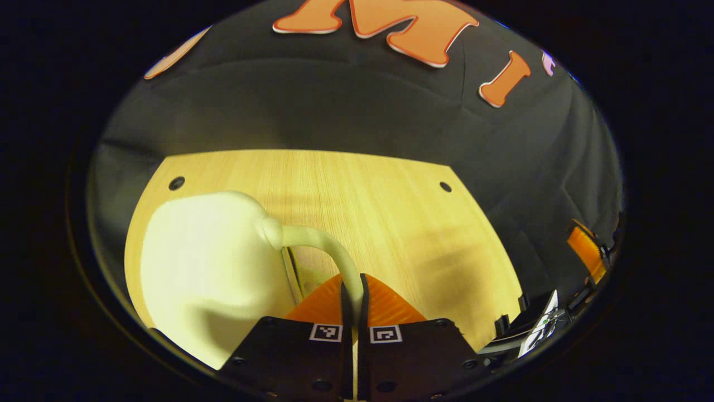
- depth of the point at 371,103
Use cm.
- It's 33.0 cm away.
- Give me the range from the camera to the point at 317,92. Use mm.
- Depth: 282 mm.
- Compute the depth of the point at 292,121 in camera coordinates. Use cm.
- Looks like 34.6 cm.
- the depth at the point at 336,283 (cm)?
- I'd say 11.8 cm.
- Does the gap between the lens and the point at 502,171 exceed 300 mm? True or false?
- True
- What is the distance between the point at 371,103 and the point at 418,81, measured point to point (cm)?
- Roughly 12.0 cm.
